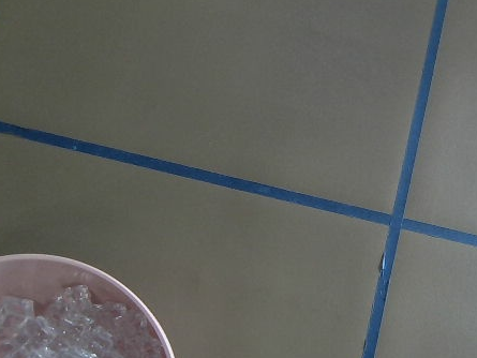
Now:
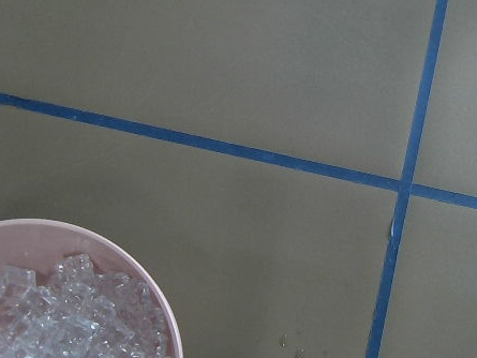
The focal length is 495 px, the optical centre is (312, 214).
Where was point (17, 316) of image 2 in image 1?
[15, 346]
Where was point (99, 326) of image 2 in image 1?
[96, 357]
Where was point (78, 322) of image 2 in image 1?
[77, 353]
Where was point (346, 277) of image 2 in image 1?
[338, 308]
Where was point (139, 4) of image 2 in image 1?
[141, 38]
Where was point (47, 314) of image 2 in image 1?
[45, 344]
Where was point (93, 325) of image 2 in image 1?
[91, 356]
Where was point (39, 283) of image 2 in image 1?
[37, 313]
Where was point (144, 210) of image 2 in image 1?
[141, 240]
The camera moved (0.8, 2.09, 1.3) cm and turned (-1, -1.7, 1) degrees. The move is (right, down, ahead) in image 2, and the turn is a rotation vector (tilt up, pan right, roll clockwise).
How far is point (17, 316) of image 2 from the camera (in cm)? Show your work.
In image 1: (15, 346)
Lens distortion: small
With the camera's turn undone = (15, 346) rotated by (1, 1.7, -1) degrees = (38, 340)
Shift in y = 340 - 316 = 24 px
Pixels from centre = 340 - 214 = 126 px
Depth = (focal length * move down - pixels from centre * move ahead) / shift = (495 * 2.09 - 126 * 1.3) / 24 = (1034.55 - 163.8) / 24 = 870.75 / 24 = 36.3 cm
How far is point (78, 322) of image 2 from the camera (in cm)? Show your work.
In image 1: (77, 353)
Lens distortion: small
With the camera's turn undone = (77, 353) rotated by (1, 1.7, -1) degrees = (98, 346)
Shift in y = 346 - 322 = 24 px
Pixels from centre = 346 - 214 = 132 px
Depth = (focal length * move down - pixels from centre * move ahead) / shift = (495 * 2.09 - 132 * 1.3) / 24 = (1034.55 - 171.6) / 24 = 862.95 / 24 = 36.0 cm
